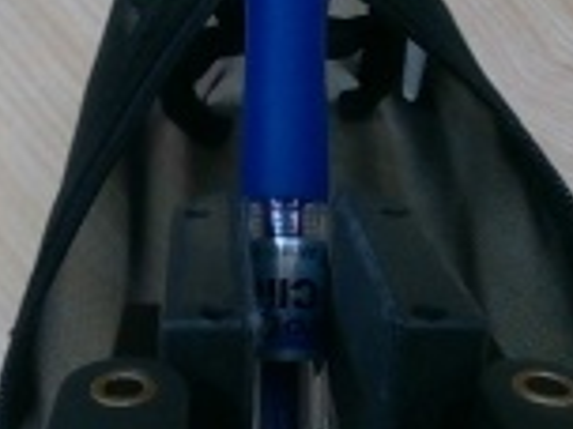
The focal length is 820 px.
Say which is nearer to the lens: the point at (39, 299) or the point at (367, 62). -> The point at (39, 299)
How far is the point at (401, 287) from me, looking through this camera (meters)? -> 0.083m
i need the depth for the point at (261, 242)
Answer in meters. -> 0.108m
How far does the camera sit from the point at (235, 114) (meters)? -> 0.229m
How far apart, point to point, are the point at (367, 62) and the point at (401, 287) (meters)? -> 0.141m
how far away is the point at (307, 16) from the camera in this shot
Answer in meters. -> 0.130m
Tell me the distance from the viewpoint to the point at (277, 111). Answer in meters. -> 0.120m
